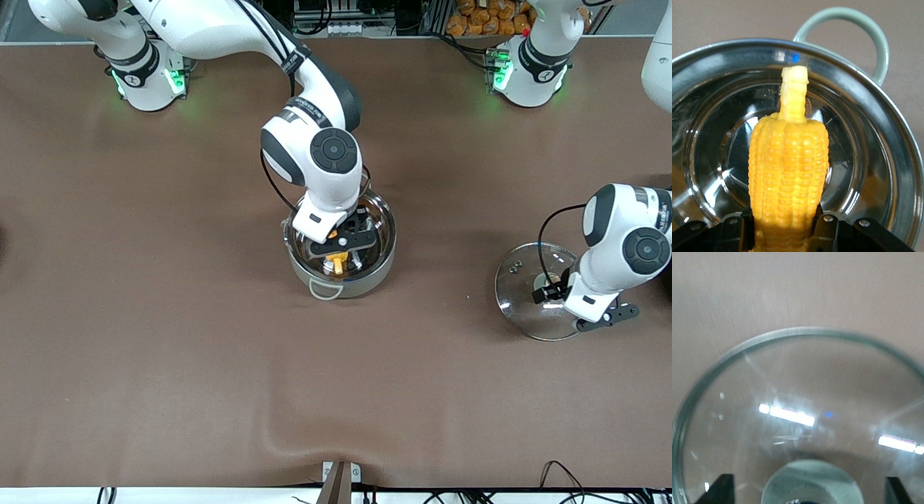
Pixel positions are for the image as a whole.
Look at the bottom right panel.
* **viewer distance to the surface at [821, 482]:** 16.5 cm
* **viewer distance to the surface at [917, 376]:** 18.5 cm
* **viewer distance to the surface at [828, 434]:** 20.3 cm
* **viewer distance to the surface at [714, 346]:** 21.1 cm
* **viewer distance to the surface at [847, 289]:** 18.8 cm
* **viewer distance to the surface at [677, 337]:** 21.5 cm
